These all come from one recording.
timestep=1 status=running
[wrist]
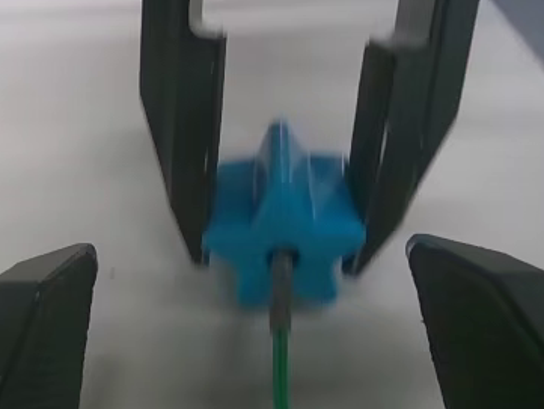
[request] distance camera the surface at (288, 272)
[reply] 0.121 metres
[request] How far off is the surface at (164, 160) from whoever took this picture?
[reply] 0.118 metres
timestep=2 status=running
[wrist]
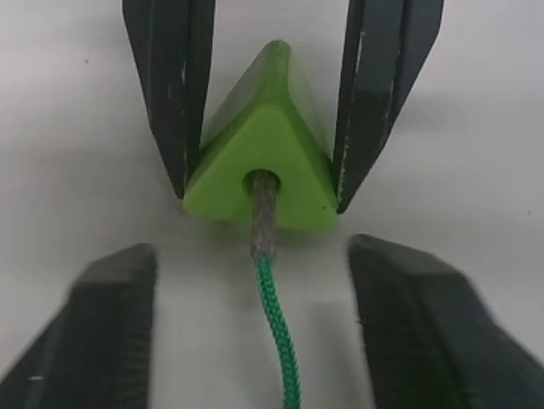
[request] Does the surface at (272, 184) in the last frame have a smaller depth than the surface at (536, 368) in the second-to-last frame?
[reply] No
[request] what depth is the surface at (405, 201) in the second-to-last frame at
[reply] 0.122 metres
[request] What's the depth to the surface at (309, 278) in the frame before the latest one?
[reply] 0.126 metres
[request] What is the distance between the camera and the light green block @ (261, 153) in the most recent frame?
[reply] 0.113 metres
